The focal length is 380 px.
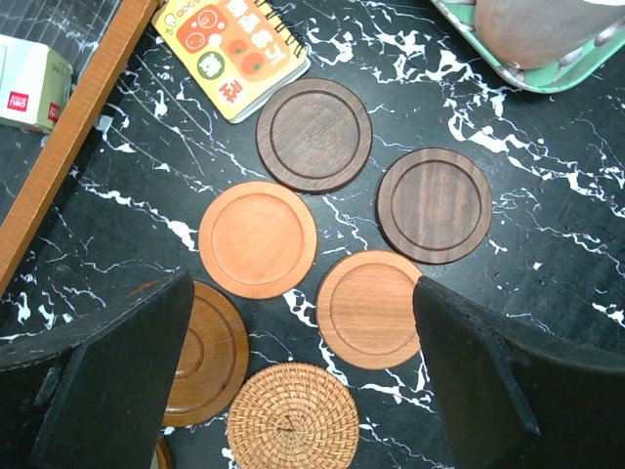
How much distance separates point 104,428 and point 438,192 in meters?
0.265

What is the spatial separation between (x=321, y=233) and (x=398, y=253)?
62mm

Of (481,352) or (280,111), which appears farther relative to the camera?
(280,111)

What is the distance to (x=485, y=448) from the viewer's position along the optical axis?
0.087 m

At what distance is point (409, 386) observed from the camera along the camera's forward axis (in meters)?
0.292

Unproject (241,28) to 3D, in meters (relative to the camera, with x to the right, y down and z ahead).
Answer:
(-0.049, -0.159, 0.290)

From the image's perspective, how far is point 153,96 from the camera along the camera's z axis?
30.0cm

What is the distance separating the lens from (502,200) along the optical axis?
29.8 cm

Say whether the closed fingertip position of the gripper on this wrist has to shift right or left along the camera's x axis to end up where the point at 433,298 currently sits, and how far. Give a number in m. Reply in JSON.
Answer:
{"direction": "right", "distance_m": 0.043}

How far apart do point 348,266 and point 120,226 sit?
0.178 metres

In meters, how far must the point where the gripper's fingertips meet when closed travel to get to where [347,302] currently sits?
0.146

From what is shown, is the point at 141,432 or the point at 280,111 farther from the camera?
the point at 280,111

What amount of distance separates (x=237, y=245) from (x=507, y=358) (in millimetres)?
231

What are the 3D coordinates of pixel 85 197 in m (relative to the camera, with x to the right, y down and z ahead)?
(-0.172, -0.031, 0.297)

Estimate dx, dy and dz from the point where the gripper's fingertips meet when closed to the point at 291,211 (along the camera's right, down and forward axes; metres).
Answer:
(-0.009, -0.038, 0.141)

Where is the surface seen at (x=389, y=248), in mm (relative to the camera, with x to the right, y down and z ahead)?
(65, 9, 297)

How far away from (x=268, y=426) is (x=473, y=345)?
23.3 cm

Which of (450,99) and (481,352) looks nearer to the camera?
(481,352)

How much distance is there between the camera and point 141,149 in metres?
0.298

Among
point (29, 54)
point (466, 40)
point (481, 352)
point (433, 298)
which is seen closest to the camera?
point (481, 352)

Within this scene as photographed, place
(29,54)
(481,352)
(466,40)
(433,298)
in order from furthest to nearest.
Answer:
(466,40) > (29,54) > (433,298) > (481,352)

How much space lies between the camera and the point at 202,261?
0.946 feet

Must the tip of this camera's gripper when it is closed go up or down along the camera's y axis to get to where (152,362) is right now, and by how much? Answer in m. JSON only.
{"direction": "down", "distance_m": 0.018}

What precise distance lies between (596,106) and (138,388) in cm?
37.0

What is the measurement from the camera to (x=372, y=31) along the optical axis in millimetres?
303

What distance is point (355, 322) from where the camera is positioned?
28.7 centimetres

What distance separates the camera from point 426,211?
0.291 meters
